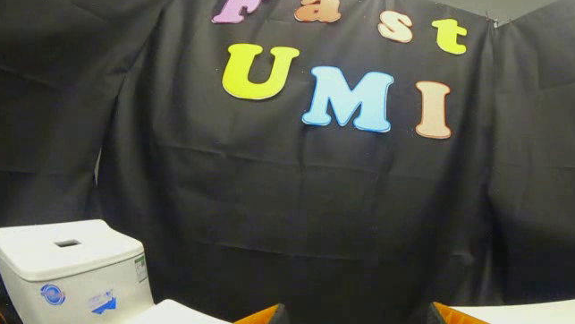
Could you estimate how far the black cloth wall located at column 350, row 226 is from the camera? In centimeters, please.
In this image, the depth of the black cloth wall located at column 350, row 226 is roughly 110.3 cm.
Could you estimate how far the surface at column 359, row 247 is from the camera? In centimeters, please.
In this image, the depth of the surface at column 359, row 247 is roughly 109.2 cm.
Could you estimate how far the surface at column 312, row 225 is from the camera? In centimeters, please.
In this image, the depth of the surface at column 312, row 225 is roughly 111.1 cm.
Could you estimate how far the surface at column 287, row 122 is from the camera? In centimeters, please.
In this image, the depth of the surface at column 287, row 122 is roughly 116.9 cm.
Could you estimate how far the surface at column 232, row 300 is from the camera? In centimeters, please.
In this image, the depth of the surface at column 232, row 300 is roughly 109.1 cm.
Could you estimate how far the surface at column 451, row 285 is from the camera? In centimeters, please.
In this image, the depth of the surface at column 451, row 285 is roughly 103.0 cm.
